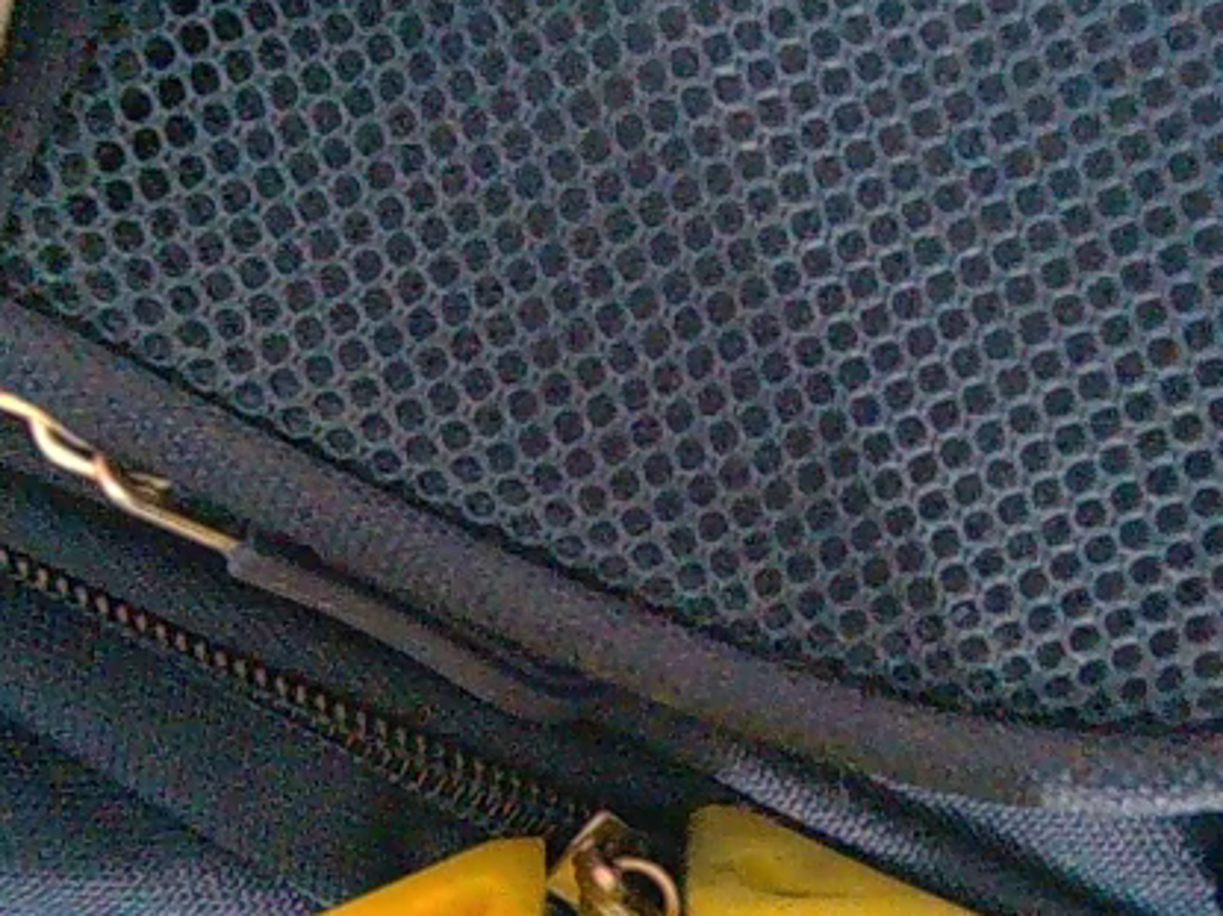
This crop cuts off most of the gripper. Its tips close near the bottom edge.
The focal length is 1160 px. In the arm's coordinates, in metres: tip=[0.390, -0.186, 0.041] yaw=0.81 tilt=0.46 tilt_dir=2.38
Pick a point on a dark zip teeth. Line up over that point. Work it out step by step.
Dark zip teeth: pixel (481, 790)
Going straight down, the gripper lands at: (628, 882)
Error right in the picture: about -0.010 m
Error up in the picture: about 0.008 m
Picture right, in the arm's axes = (cos(yaw), sin(yaw)) = (cos(0.81), sin(0.81)) = (0.689, 0.724)
Picture up, in the arm's axes = (-sin(yaw), cos(yaw)) = (-0.724, 0.689)
Move = error right * picture right + error up * picture up = -0.010 * (0.689, 0.724) + 0.008 * (-0.724, 0.689) = (-0.013, -0.002) m
Target = tip + move = (0.390, -0.186) + (-0.013, -0.002) = (0.377, -0.188) m
Length of the move = sqrt((-0.013)^2 + (-0.002)^2) = 0.013 m
Lined up before the move (within 0.02 m)? 0.013 < 0.02, so yes
